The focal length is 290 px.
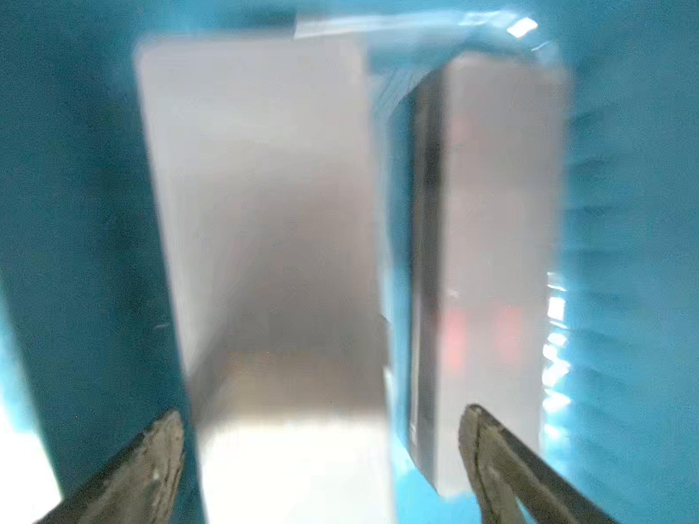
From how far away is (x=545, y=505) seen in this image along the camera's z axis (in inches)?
2.81

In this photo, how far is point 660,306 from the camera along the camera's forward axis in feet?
0.501

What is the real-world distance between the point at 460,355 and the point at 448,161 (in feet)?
0.283

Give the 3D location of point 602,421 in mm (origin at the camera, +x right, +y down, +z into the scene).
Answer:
(143, 84, 182)

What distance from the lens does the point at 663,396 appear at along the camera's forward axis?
15.8cm

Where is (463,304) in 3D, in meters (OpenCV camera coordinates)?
(0.053, 0.019, 0.146)

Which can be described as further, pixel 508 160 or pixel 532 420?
pixel 532 420

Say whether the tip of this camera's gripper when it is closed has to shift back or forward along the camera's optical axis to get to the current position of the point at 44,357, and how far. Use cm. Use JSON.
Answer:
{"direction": "back", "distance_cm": 2.0}

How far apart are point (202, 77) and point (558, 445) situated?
0.881 ft

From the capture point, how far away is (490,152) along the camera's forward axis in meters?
0.142

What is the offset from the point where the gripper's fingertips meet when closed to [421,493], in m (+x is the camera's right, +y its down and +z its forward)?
(0.051, 0.083, 0.091)

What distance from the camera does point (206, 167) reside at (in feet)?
0.302

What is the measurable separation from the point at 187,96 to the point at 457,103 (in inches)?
4.35

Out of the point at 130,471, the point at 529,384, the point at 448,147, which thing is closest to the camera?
the point at 130,471

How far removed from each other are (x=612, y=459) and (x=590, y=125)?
0.561 feet

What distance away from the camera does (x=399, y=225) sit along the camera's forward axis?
0.517 feet

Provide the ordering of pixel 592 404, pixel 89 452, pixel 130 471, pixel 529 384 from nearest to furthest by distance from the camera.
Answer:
pixel 130 471, pixel 89 452, pixel 529 384, pixel 592 404

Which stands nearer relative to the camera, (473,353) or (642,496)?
(473,353)

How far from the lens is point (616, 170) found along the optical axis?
0.517ft

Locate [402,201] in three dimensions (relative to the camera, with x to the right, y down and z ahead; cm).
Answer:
(2.7, -3.0, 15.6)

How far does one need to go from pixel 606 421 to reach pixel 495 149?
0.157 meters

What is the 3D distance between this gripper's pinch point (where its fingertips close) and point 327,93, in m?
0.103

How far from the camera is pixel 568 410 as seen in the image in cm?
19.6

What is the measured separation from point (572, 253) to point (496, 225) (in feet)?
0.220

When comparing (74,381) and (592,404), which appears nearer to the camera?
(74,381)

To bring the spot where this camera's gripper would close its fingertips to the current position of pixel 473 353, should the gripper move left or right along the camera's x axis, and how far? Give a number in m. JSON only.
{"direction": "right", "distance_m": 0.068}

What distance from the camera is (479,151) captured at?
140 mm
